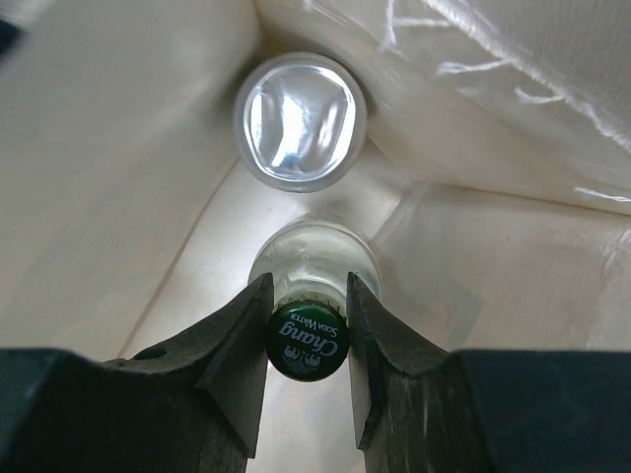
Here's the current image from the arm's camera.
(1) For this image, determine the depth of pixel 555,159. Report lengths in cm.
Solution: Roughly 10.2 centimeters.
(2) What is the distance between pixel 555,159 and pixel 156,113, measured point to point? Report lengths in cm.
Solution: Roughly 12.1 centimeters.
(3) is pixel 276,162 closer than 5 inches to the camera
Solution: No
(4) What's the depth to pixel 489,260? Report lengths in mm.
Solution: 133 millimeters from the camera.
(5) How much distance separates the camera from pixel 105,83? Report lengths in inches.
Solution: It's about 3.6 inches away.
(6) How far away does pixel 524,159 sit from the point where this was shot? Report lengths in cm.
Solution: Somewhere near 11.6 centimeters.
